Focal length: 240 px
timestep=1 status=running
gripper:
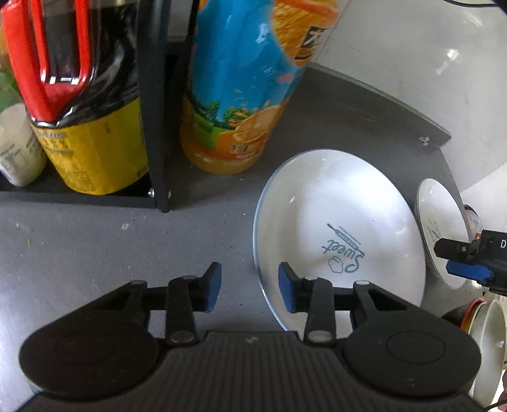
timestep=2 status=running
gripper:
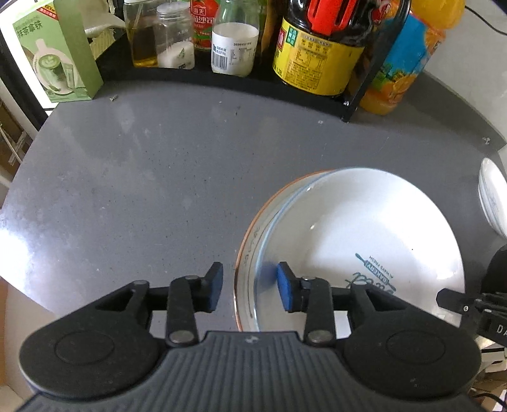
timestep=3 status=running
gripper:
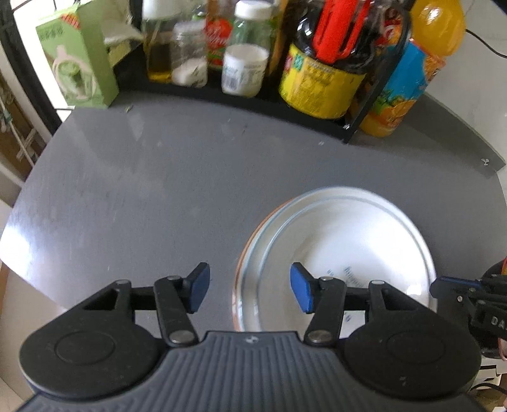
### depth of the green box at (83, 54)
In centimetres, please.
19 cm

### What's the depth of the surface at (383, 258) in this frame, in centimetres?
23 cm

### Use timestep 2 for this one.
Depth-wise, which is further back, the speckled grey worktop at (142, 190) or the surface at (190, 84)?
The surface at (190, 84)

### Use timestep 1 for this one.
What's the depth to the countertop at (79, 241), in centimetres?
16 cm

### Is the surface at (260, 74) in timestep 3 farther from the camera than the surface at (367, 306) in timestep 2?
Yep

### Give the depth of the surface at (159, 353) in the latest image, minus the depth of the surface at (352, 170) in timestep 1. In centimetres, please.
-19 cm

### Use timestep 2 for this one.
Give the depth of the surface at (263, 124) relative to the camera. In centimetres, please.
26 cm

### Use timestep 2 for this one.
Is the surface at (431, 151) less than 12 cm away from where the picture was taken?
Nope

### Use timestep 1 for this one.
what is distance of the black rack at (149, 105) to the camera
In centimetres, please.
9 cm

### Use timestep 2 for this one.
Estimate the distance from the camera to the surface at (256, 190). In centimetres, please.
23 cm

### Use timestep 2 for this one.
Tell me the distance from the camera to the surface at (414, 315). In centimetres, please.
6 cm

